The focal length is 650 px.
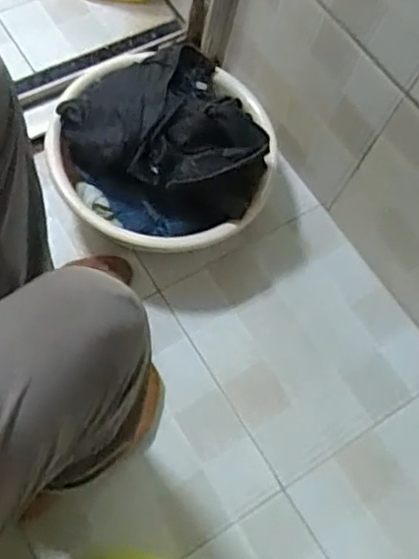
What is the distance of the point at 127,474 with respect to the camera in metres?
0.843

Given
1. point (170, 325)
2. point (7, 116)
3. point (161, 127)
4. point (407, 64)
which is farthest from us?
point (170, 325)

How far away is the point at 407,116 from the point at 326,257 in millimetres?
258

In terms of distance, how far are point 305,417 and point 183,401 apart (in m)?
0.159

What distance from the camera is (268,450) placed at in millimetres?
875

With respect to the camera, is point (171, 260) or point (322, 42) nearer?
point (322, 42)

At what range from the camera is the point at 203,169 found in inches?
31.92

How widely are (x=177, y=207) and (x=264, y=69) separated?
289mm

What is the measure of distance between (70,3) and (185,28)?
0.732 feet

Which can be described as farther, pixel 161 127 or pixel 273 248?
pixel 273 248

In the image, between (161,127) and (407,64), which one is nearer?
(407,64)

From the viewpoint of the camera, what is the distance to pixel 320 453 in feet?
2.886

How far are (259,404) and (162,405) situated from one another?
0.129 metres

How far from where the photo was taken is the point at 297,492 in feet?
2.822

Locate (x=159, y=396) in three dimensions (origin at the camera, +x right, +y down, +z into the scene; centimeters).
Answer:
(-6.8, 15.3, 87.9)

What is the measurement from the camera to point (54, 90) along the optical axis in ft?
3.150

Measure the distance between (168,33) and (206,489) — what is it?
0.701 meters

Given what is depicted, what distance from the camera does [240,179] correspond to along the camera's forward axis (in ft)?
2.612

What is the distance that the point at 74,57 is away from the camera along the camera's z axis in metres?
1.038

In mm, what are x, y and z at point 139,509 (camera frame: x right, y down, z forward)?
(-87, 278, 824)

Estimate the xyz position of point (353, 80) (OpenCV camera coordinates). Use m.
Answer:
(0.184, -0.256, 0.834)

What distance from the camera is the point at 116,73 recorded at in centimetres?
89.4

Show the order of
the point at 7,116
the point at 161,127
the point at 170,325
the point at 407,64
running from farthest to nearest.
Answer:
the point at 170,325
the point at 161,127
the point at 407,64
the point at 7,116
